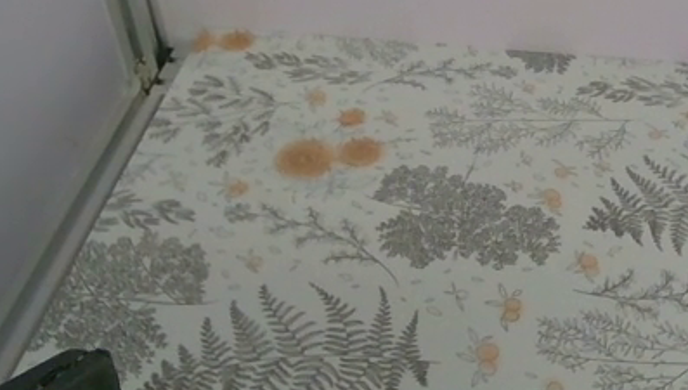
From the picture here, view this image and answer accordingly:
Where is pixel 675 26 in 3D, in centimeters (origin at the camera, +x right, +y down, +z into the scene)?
(27.5, -13.9, 58.2)

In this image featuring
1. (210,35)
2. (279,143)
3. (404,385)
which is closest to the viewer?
(404,385)

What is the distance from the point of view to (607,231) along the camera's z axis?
19.16 inches

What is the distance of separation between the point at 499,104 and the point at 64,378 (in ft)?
1.705

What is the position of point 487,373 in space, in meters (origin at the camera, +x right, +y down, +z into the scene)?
(0.082, 0.100, 0.427)

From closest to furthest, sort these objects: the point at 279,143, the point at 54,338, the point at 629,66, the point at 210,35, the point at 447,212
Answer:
the point at 54,338
the point at 447,212
the point at 279,143
the point at 629,66
the point at 210,35

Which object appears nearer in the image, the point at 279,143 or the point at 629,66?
the point at 279,143

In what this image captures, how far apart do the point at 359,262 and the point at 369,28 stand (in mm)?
244

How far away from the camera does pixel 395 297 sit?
0.466m

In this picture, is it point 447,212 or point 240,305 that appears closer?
point 240,305

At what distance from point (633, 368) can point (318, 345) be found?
0.594ft

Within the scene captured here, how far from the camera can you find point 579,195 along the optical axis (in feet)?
1.675

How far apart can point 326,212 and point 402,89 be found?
13.9cm

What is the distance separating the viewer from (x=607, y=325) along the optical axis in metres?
0.440

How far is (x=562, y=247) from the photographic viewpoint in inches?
18.99

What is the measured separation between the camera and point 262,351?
448 millimetres

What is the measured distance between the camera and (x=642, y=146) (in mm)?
538

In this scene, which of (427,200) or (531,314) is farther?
(427,200)

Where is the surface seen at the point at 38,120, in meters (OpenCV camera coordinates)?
(-0.208, -0.054, 0.554)

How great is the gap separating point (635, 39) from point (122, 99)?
437 mm

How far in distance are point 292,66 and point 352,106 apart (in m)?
0.072

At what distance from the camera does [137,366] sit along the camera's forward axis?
17.64 inches

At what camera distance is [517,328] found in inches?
17.49
